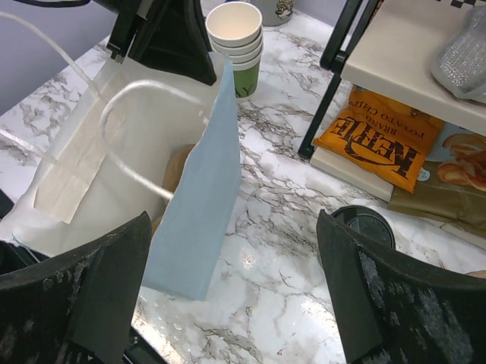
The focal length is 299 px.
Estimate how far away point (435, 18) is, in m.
0.35
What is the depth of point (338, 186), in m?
0.51
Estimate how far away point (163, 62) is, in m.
0.27
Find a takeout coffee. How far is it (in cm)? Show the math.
Position in the image: (363, 222)
Edges: (341, 207), (393, 236)
Size in pixels = √((393 − 341)² + (236 − 207)²) = 60 px
Actual size ≈ 6.9 cm
Distance from the camera = focal length × actual size ÷ size in pixels = 299 × 6.9 ÷ 60 = 34.4 cm
